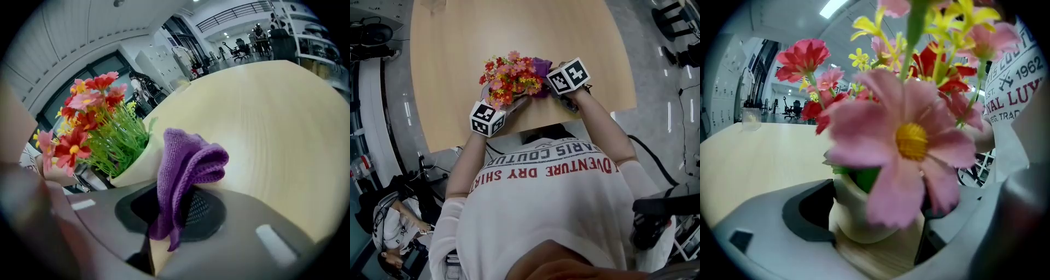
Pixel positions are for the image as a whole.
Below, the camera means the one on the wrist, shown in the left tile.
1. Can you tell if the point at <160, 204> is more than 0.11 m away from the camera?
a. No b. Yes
a
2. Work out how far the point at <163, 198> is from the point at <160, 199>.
0.004 m
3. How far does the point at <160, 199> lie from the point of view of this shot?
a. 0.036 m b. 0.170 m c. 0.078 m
c
